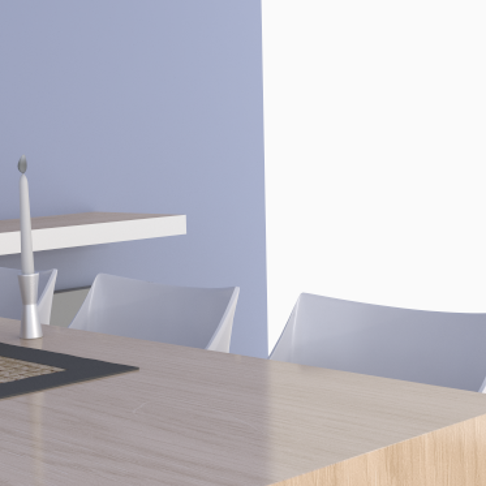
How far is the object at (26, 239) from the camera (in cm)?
219.2
